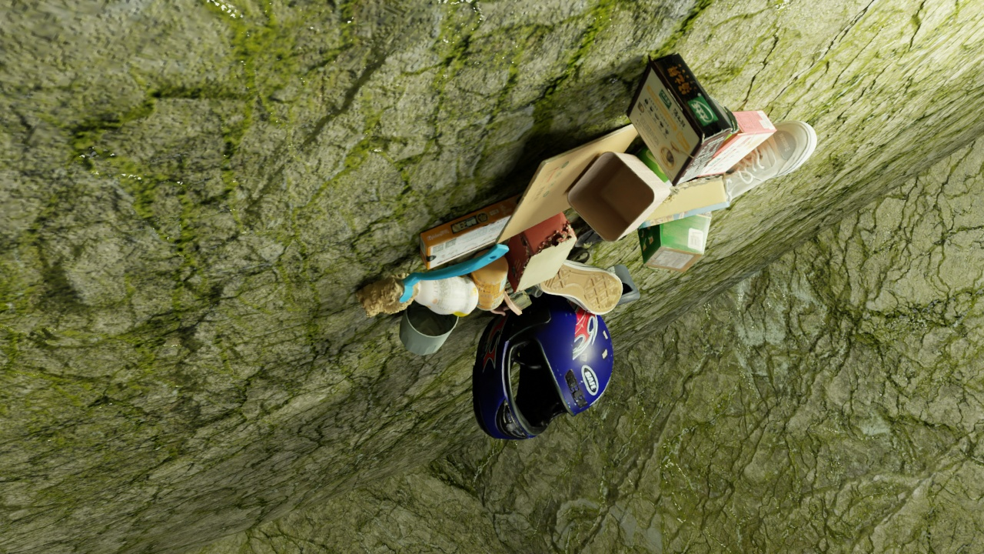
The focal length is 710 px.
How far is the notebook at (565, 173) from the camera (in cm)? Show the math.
Edges: (608, 133), (500, 242)
Real size across the line of sight ≈ 19.6 cm
Size in the image = √((608 - 500)² + (242 - 133)²) = 153 px
Depth = focal length · real size / size in the image = 710 · 19.6 / 153 = 91.0 cm
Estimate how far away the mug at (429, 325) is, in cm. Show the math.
Edges: (401, 315), (451, 332)
Real size across the line of sight ≈ 8.5 cm
Size in the image = √((451 - 401)² + (332 - 315)²) = 53 px
Depth = focal length · real size / size in the image = 710 · 8.5 / 53 = 113.9 cm
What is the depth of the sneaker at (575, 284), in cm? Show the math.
Edges: (543, 281), (612, 310)
Real size across the line of sight ≈ 14.0 cm
Size in the image = √((612 - 543)² + (310 - 281)²) = 75 px
Depth = focal length · real size / size in the image = 710 · 14.0 / 75 = 132.5 cm
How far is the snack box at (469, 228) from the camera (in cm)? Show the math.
Edges: (420, 248), (514, 209)
Real size across the line of sight ≈ 13.8 cm
Size in the image = √((514 - 420)² + (248 - 209)²) = 102 px
Depth = focal length · real size / size in the image = 710 · 13.8 / 102 = 96.1 cm
